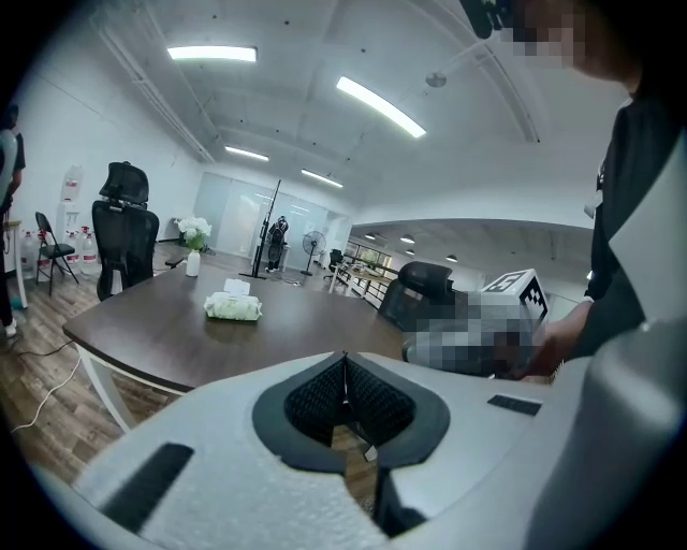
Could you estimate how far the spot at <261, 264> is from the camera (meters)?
4.387
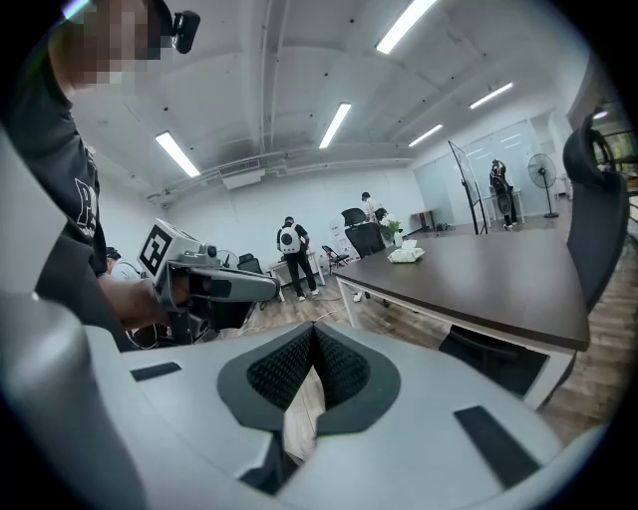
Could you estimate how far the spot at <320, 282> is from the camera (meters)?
3.388
